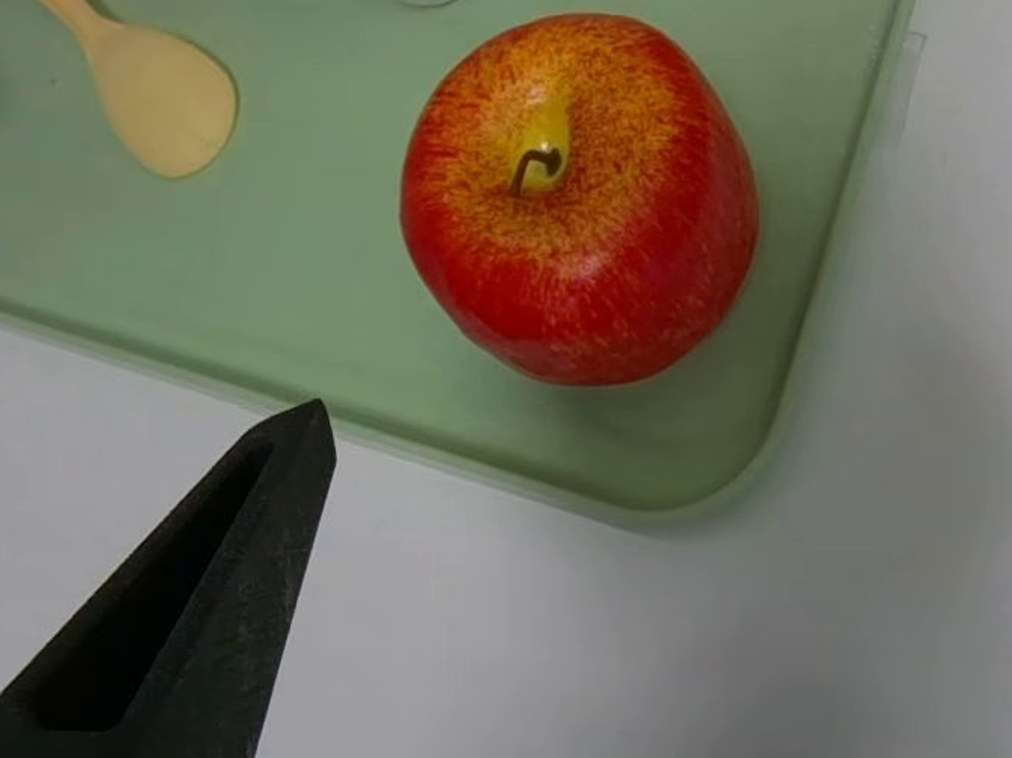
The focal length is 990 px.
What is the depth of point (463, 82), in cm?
20.8
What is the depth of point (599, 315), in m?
0.197
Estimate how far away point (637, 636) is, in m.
0.253
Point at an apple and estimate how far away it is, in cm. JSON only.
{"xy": [578, 195], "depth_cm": 19.4}
